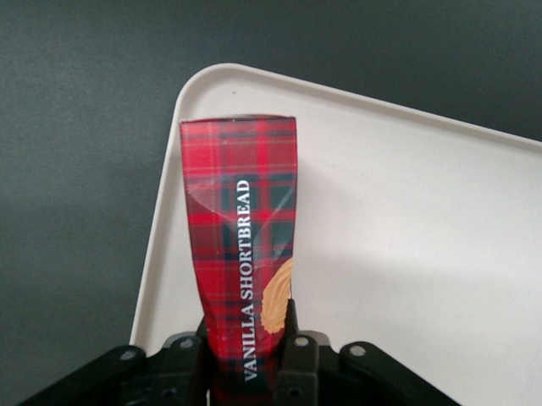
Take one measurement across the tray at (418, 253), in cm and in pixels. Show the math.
True size ≈ 17.3 cm
Edge pixels: (339, 347), (379, 101)
Apparent size = √((379 - 339)² + (347 - 101)²) = 249 px
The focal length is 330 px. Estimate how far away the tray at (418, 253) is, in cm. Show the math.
Depth = focal length · true size / apparent size = 330 · 17.3 / 249 = 22.9 cm
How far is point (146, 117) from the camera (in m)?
0.211
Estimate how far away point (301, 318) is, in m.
0.226
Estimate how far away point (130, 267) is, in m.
0.213
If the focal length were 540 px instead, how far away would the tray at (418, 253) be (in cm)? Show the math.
Depth = focal length · true size / apparent size = 540 · 17.3 / 249 = 37.5 cm
